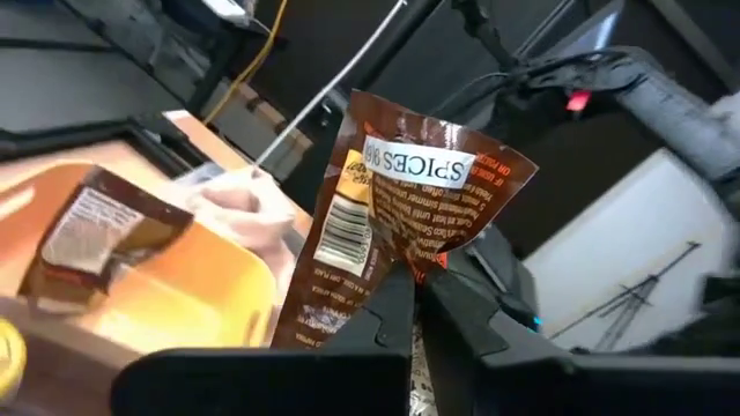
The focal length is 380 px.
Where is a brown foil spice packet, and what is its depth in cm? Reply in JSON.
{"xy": [113, 225], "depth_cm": 28.1}
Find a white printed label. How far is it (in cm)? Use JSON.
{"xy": [414, 163], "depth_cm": 9.9}
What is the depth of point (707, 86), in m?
1.680
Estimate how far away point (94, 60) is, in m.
2.110
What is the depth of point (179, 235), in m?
0.313
